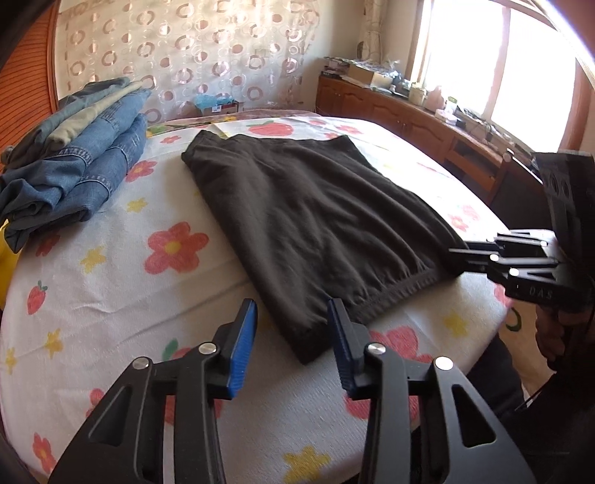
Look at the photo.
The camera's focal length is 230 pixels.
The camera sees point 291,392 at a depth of 4.2 inches.
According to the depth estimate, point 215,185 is 8.0 inches from the camera.
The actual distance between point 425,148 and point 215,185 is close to 57.7 inches.
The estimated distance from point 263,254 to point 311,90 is 92.4 inches.
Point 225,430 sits 3.4 inches from the camera.
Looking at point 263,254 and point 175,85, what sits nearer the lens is point 263,254.
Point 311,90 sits 73.8 inches from the camera.
